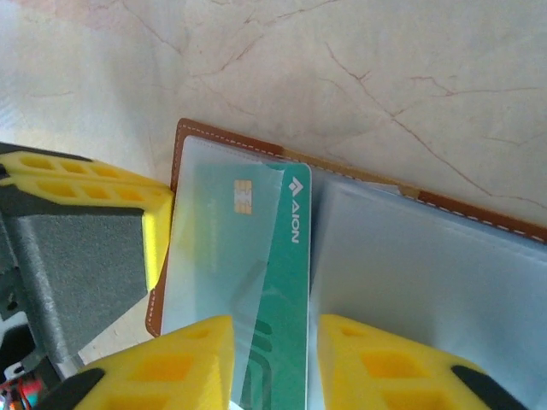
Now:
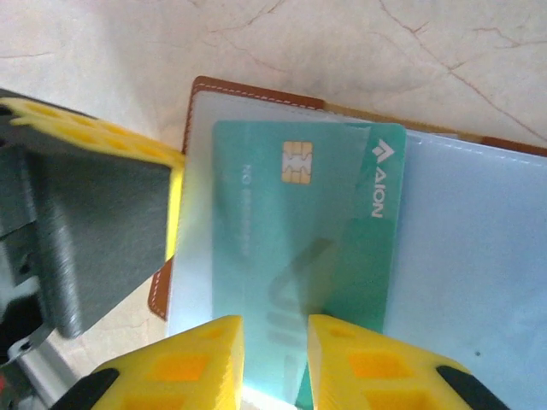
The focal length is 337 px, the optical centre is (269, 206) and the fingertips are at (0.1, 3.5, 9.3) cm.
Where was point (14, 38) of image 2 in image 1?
[46, 79]
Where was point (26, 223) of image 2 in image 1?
[11, 268]
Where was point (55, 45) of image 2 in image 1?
[75, 86]
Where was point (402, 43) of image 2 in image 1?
[350, 89]
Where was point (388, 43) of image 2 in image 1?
[337, 90]
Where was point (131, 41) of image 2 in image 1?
[130, 83]
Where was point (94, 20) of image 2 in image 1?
[103, 63]
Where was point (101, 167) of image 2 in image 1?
[72, 219]
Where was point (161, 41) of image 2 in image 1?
[153, 84]
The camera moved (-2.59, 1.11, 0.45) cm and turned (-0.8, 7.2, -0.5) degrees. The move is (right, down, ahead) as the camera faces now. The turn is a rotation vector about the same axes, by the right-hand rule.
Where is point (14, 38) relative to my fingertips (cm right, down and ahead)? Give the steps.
In image 1: (46, 79)
Lens distortion: small
With the camera's turn undone = (46, 79) rotated by (0.8, -7.2, 0.5) degrees = (-21, 58)
Disparity in x = -21 − 14 = -35 px
Pixels from centre = -21 − 269 = -290 px
Depth = (focal length × move right − pixels from centre × move ahead) / disparity = (337 × (-2.59) − (-290) × 0.45) / (-35) = (-872.83 − (-130.5)) / (-35) = -742.33 / (-35) = 21.2 cm
Right of the camera ≈ -16.2 cm
Down from the camera ≈ -10.7 cm
From the fingertips = (right, down, depth) − fingertips = (-16.2, -10.7, 21.2) − (0.1, 3.5, 9.3) = (-16.3, -14.2, 11.9) cm
Is that point where the fingertips would close? no
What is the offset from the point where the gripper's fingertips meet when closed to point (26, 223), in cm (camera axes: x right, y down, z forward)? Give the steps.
In image 1: (11, 268)
Lens distortion: small
With the camera's turn undone = (11, 268) rotated by (0.8, -7.2, 0.5) degrees = (-64, 267)
Disparity in x = -64 − 26 = -90 px
Pixels from centre = -64 − 269 = -333 px
Depth = (focal length × move right − pixels from centre × move ahead) / disparity = (337 × (-2.59) − (-333) × 0.45) / (-90) = (-872.83 − (-149.85)) / (-90) = -722.98 / (-90) = 8.0 cm
Right of the camera = (x − centre x) × depth / focal length = (26 − 269) × 8.0 / 337 = -5.8 cm
Down from the camera = (y − centre y) × depth / focal length = (223 − 206) × 8.0 / 337 = 0.4 cm
From the fingertips = (right, down, depth) − fingertips = (-5.8, 0.4, 8.0) − (0.1, 3.5, 9.3) = (-5.9, -3.1, -1.3) cm
Is that point where the fingertips would close? no
